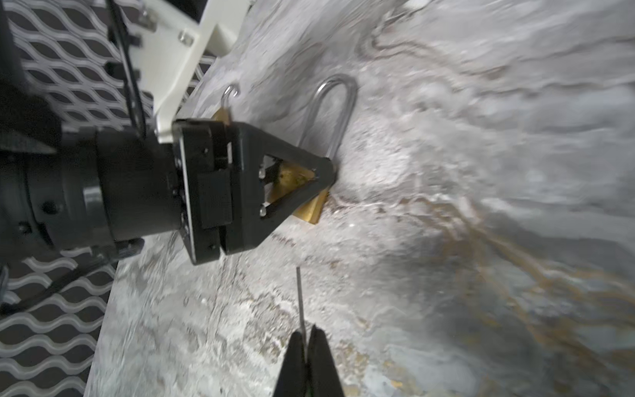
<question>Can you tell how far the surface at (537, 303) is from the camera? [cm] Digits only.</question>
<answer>10.4</answer>
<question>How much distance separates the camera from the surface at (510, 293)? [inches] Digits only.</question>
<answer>4.3</answer>
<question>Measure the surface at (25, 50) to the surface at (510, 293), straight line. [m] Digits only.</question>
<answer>0.901</answer>
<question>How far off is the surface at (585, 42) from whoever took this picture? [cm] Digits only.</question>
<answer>11.7</answer>
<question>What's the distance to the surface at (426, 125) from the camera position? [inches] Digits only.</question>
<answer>6.2</answer>
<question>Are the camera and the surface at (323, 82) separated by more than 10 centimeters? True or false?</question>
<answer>True.</answer>
